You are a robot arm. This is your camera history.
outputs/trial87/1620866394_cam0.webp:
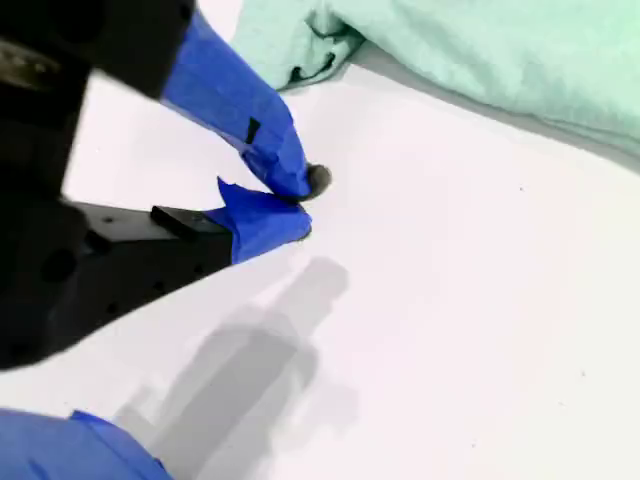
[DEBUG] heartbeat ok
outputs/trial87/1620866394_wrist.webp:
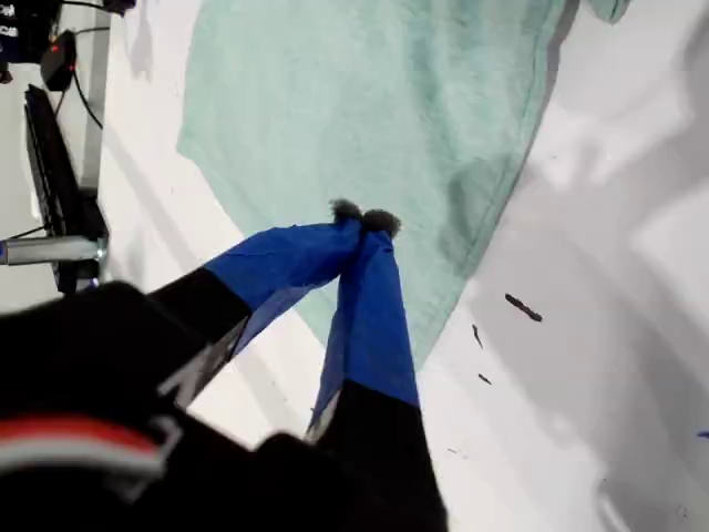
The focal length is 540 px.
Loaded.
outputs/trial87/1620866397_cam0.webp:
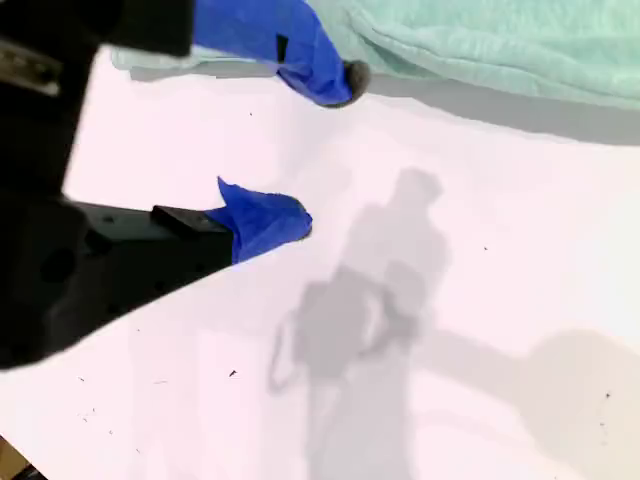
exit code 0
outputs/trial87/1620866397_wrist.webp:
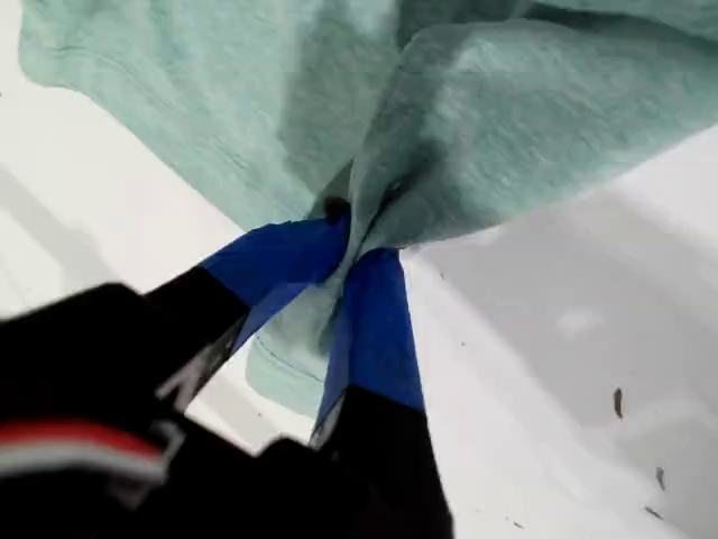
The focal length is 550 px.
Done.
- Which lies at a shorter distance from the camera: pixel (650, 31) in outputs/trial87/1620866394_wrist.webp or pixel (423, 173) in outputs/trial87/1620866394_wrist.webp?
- Pixel (650, 31) in outputs/trial87/1620866394_wrist.webp
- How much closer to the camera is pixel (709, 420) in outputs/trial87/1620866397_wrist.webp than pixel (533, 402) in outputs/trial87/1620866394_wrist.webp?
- 3.1 centimeters
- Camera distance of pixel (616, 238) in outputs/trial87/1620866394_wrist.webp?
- About 16.2 centimeters
